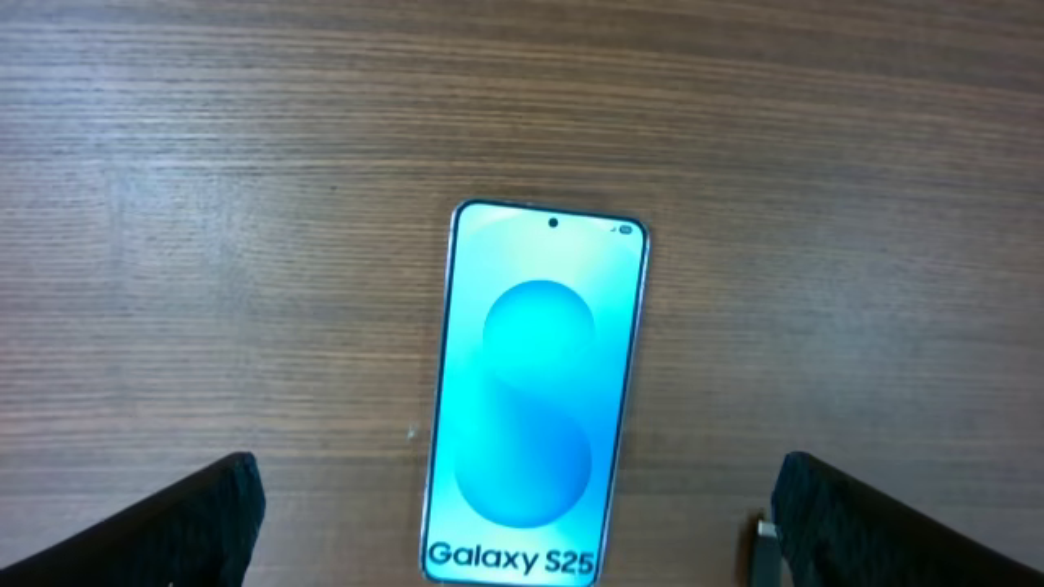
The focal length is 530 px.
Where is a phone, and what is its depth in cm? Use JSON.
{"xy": [545, 266], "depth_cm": 18.8}
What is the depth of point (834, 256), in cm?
20.5
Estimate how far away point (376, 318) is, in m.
0.19
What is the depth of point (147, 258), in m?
0.18
